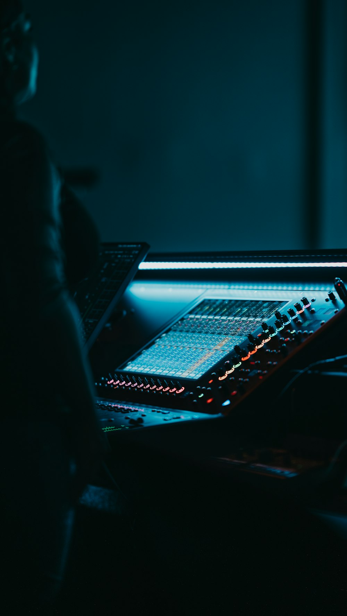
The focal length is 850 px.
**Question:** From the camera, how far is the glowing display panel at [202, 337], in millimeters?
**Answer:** 1752

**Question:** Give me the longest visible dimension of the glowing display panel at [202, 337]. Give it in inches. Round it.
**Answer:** 14

